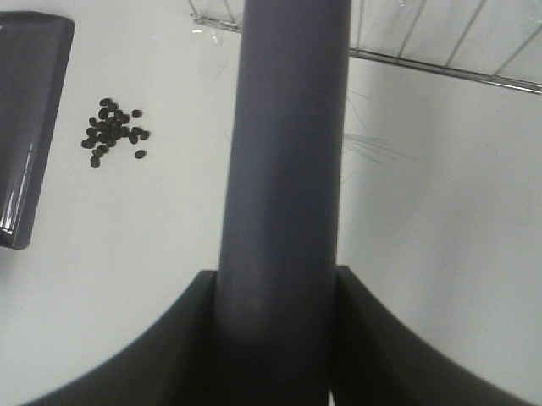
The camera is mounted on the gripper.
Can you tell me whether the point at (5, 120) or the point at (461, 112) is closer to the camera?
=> point at (461, 112)
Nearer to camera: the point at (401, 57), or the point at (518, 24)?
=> point at (518, 24)
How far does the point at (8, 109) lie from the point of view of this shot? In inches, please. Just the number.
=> 15.9
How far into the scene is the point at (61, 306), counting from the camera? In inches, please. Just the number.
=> 14.9
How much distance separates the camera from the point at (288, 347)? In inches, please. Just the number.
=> 3.7
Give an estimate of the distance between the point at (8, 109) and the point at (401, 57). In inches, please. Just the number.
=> 14.3
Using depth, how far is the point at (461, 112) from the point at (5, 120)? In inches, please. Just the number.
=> 16.1
